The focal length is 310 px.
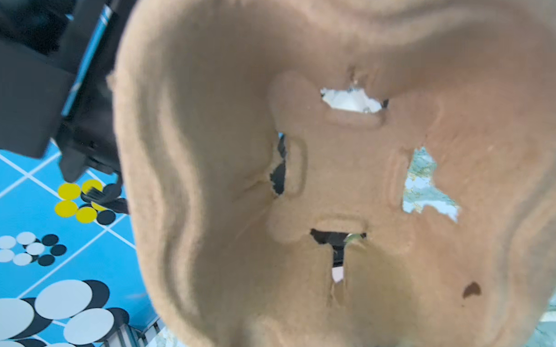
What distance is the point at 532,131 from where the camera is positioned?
5.8 cm

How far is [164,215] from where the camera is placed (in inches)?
2.75

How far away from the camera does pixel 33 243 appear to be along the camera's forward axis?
0.53m

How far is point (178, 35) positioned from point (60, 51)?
98 millimetres

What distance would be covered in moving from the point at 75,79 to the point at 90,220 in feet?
1.63

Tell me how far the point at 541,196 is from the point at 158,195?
80 mm

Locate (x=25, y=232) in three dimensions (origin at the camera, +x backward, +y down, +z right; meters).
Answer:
(-0.519, 0.089, -0.380)

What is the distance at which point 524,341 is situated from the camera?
0.201ft

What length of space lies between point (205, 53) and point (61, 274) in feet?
2.10

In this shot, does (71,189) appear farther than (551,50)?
Yes

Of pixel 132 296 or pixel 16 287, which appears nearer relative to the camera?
pixel 16 287

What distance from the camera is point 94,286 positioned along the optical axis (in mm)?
605

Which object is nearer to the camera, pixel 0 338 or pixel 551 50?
pixel 551 50

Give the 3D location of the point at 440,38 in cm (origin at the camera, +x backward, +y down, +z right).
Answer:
(-5.5, -2.3, 3.0)

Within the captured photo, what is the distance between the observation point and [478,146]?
0.07 m

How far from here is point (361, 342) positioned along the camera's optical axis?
80 millimetres

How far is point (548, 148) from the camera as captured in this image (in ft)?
0.18
